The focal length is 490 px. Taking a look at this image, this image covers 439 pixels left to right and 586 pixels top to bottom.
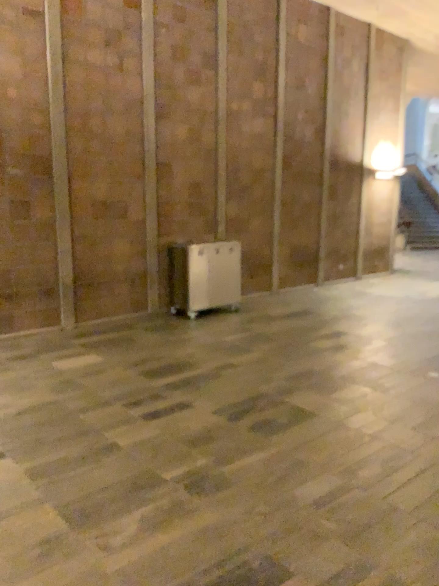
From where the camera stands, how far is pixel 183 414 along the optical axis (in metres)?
3.65

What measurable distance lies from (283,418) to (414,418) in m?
0.96

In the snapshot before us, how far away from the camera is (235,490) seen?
2691 millimetres

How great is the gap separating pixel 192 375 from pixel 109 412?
3.24ft

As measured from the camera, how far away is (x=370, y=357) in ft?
16.1

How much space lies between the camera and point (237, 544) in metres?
2.26

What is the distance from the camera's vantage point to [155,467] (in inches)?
115

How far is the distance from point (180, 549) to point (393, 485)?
50.0 inches

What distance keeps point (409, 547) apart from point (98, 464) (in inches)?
68.5

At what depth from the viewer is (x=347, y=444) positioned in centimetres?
322

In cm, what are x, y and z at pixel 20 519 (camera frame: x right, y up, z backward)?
(-99, -113, -243)

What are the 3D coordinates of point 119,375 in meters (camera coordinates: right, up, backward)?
(-0.91, -0.76, -4.43)

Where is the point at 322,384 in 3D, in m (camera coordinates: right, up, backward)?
(0.88, -0.80, -4.24)

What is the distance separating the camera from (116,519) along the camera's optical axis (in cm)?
244

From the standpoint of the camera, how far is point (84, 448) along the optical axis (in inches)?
123

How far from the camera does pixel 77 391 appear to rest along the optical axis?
13.3 feet
